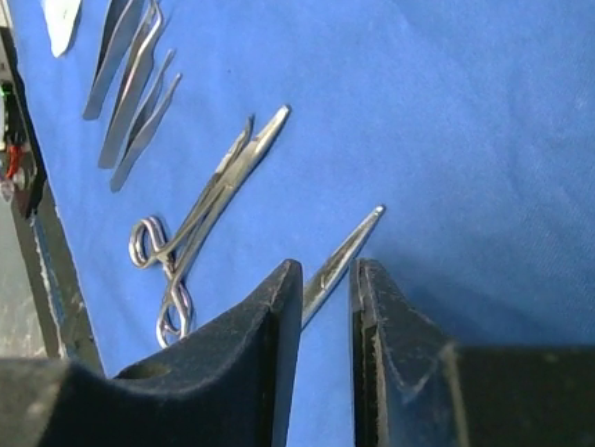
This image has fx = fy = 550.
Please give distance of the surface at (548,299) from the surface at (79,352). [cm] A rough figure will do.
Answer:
around 37 cm
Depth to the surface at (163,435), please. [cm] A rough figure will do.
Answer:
around 5 cm
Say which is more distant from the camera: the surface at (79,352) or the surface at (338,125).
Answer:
the surface at (79,352)
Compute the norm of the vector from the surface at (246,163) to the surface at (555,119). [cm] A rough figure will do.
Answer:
around 12 cm
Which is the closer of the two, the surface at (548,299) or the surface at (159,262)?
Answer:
the surface at (548,299)
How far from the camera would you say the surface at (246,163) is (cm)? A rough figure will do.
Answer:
around 21 cm
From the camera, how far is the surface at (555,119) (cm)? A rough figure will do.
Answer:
around 12 cm
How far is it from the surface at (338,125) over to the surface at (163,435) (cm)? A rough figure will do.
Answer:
around 14 cm
